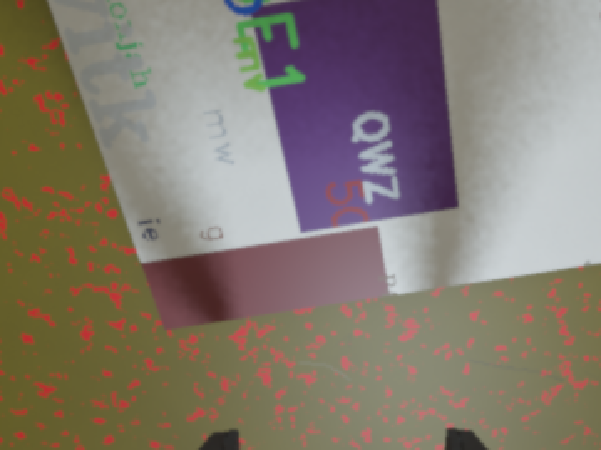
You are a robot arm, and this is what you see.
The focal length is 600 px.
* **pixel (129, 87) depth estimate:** 0.123 m
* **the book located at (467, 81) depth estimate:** 0.118 m
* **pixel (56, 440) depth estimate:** 0.200 m
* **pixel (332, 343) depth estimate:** 0.178 m
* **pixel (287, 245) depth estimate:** 0.137 m
